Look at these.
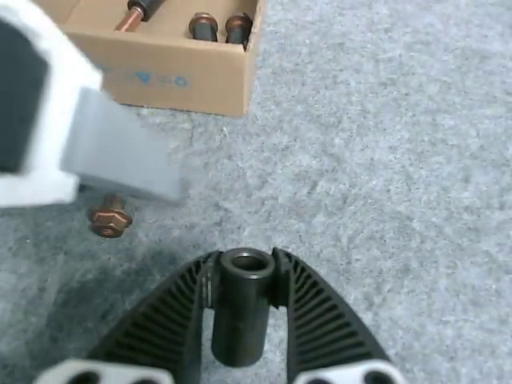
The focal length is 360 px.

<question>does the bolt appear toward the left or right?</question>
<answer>left</answer>
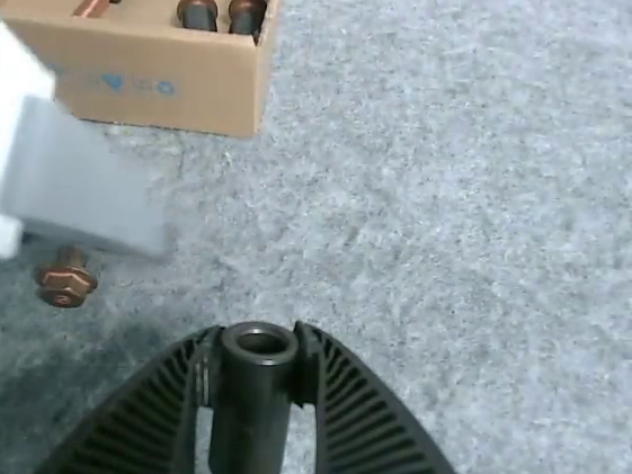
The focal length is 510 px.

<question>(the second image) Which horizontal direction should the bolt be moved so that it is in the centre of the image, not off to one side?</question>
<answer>right</answer>
